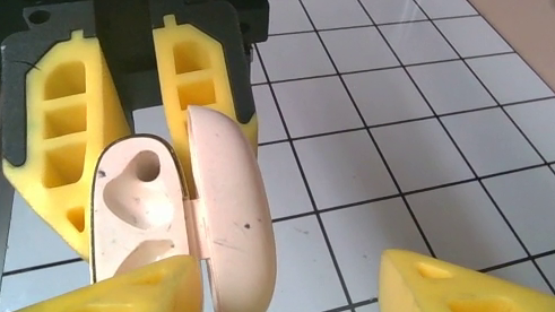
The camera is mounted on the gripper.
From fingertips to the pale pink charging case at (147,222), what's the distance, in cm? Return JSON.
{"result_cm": 3.6}

